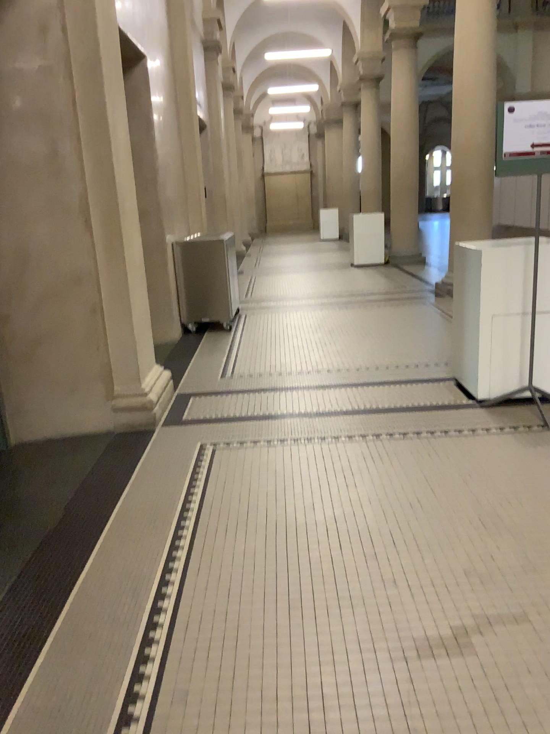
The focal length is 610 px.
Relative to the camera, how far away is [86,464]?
11.3 feet

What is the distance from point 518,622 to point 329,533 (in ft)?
2.71

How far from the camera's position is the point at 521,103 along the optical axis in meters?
3.40

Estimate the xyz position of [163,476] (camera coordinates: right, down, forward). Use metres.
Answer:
(-0.60, 0.59, 3.24)

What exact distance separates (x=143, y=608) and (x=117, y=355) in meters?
2.07

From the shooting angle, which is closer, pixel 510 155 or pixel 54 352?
pixel 510 155

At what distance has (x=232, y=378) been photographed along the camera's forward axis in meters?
4.87

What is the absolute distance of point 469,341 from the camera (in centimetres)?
409

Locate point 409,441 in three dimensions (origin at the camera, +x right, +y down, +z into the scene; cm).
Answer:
(77, 44, 352)

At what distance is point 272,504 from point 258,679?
1073 millimetres

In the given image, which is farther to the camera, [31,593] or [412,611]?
[31,593]

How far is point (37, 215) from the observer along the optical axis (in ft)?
11.6

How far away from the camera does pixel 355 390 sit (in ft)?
14.6

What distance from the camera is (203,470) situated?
10.7ft

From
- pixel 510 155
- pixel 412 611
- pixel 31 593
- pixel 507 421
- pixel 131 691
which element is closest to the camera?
pixel 131 691

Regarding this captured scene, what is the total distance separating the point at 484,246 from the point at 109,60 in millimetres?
2490

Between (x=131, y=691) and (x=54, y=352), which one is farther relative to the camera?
(x=54, y=352)

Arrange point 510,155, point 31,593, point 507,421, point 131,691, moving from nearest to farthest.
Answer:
1. point 131,691
2. point 31,593
3. point 510,155
4. point 507,421

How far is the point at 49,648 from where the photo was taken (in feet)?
6.58

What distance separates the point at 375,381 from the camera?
181 inches

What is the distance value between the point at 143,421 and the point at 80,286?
95cm

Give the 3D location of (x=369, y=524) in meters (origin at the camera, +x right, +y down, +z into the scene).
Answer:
(0.40, 0.69, 2.64)

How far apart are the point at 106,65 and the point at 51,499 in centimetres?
242
